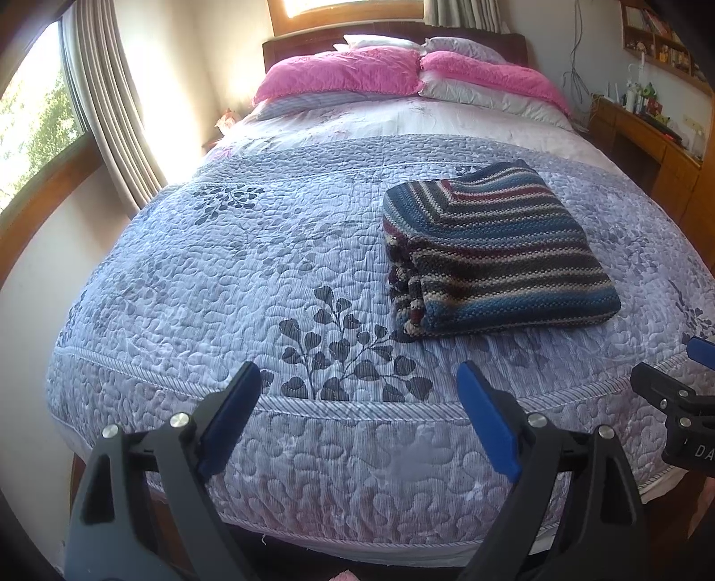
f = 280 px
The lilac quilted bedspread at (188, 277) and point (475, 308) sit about 0.418 meters from each other.
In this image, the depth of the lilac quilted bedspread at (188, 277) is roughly 0.387 meters.
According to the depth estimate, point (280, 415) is 0.249 meters from the camera.
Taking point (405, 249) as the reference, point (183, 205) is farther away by 0.257 meters.
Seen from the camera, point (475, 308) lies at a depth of 0.253 meters.
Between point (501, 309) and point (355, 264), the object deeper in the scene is point (355, 264).
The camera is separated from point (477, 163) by 0.505 meters.
